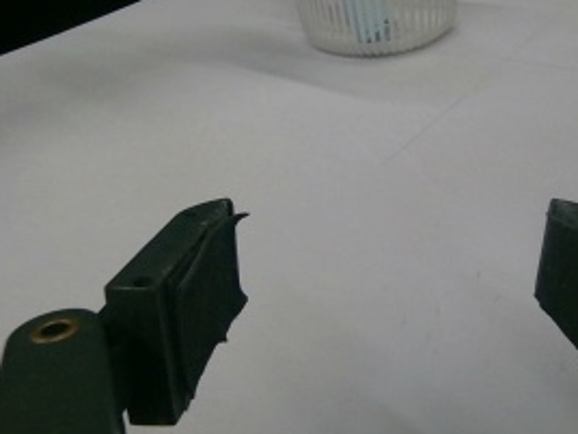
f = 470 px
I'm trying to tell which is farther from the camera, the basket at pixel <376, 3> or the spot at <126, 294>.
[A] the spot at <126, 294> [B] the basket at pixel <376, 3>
[B] the basket at pixel <376, 3>
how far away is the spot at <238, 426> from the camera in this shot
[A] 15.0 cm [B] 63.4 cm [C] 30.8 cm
[A] 15.0 cm
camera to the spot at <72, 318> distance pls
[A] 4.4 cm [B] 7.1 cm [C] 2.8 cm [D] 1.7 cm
[B] 7.1 cm
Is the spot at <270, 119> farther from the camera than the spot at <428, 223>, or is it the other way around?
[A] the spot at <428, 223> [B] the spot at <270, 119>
[B] the spot at <270, 119>
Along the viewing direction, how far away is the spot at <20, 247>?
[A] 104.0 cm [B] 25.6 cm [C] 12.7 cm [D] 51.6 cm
[B] 25.6 cm
